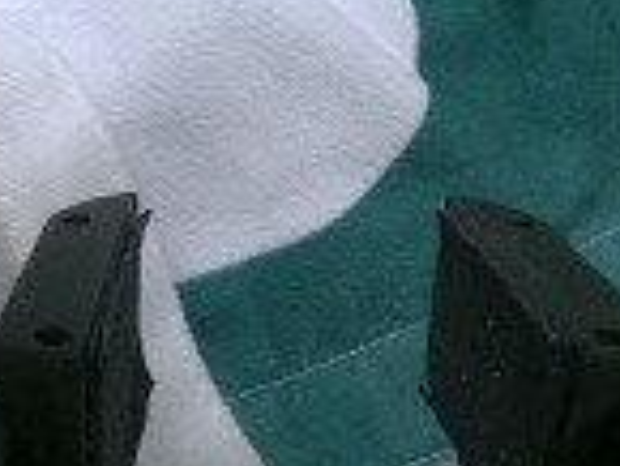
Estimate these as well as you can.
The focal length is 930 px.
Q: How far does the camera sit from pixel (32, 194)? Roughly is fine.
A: 0.13 meters
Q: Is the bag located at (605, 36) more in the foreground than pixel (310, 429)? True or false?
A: false
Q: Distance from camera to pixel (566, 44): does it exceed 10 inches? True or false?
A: false
